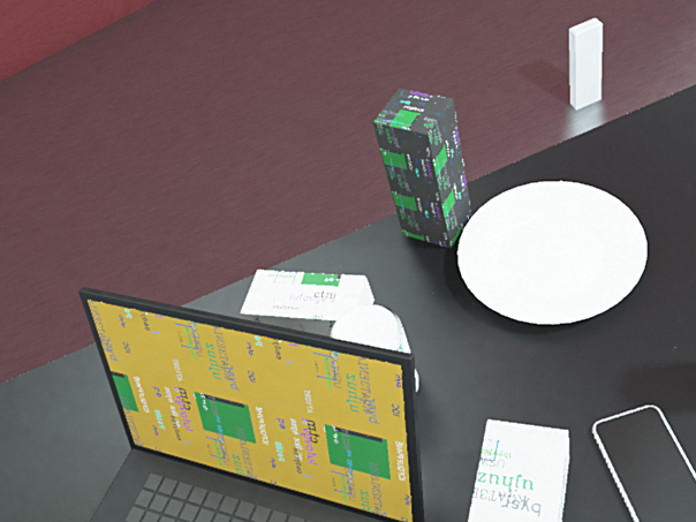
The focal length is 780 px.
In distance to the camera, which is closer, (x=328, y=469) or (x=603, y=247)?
(x=328, y=469)

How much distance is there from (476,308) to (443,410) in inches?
5.38

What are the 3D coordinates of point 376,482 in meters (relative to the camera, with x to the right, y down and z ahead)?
(0.026, 0.206, 0.722)

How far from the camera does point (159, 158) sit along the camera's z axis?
2396 millimetres

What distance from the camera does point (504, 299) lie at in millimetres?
879

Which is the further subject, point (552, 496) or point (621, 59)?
point (621, 59)

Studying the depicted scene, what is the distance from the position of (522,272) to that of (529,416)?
18.7cm

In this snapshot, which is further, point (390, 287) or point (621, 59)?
point (621, 59)

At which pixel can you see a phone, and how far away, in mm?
[658,484], 712 mm

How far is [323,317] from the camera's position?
0.83 meters

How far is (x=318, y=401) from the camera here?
0.70 meters

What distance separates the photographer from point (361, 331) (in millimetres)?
777

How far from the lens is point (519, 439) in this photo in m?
0.72

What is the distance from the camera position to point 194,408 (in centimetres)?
78.2

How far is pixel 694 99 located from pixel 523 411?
1.712ft

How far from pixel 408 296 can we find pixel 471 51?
163.6 cm

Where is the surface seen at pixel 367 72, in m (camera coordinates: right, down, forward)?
(0.060, -0.591, 2.436)

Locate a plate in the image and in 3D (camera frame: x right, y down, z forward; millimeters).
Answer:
[552, 252], at (244, -10, 916)

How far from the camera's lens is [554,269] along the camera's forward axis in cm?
90.1
